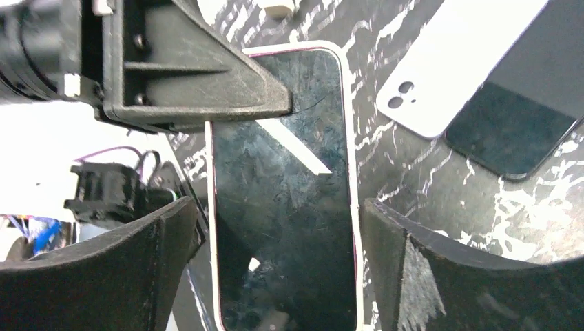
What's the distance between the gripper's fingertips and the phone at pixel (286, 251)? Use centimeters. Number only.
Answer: 2.4
